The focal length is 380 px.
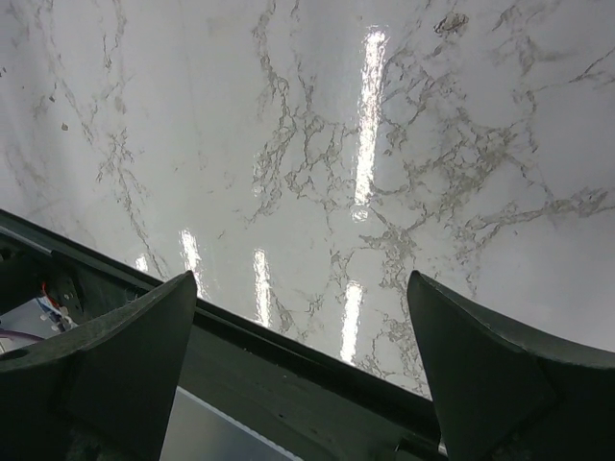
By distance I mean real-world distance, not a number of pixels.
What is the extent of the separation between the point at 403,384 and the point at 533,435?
0.209 m

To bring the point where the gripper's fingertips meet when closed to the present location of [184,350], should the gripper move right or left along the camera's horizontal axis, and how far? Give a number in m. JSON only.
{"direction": "left", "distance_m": 0.042}

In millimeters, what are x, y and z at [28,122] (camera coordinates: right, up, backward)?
(-278, 109, -372)

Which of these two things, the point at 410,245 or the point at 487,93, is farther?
the point at 410,245

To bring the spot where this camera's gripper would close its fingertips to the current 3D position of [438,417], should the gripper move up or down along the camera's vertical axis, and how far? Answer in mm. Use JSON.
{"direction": "down", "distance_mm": 39}

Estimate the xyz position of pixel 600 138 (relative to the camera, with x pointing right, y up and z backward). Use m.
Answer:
(0.120, 0.038, -0.151)

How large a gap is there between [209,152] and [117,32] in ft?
0.345

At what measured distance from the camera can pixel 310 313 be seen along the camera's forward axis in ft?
0.922

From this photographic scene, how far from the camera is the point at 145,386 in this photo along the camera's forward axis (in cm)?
10.3

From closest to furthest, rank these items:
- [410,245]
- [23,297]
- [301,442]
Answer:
1. [410,245]
2. [301,442]
3. [23,297]

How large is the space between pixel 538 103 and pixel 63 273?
1.678 feet

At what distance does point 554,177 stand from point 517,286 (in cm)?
6.0

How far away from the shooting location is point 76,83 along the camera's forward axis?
0.306 metres

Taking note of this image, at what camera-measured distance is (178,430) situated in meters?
0.502

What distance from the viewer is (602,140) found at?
0.151 metres

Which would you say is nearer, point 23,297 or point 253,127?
point 253,127

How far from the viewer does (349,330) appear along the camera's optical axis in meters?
0.268

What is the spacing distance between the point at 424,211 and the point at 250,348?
0.703 feet

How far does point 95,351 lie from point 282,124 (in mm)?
173

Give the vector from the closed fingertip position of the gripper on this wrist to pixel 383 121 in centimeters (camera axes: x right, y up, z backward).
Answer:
(4.2, 7.7, -4.4)

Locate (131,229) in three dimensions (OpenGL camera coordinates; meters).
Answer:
(-0.167, 0.002, -0.358)

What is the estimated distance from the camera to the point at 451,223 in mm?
197

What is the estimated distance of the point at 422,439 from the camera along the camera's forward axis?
27.7cm

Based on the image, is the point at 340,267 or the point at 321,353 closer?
the point at 340,267

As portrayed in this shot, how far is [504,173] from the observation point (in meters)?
0.174

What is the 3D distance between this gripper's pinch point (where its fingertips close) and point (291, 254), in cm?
11.6

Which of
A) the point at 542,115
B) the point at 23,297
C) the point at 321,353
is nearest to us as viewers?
the point at 542,115
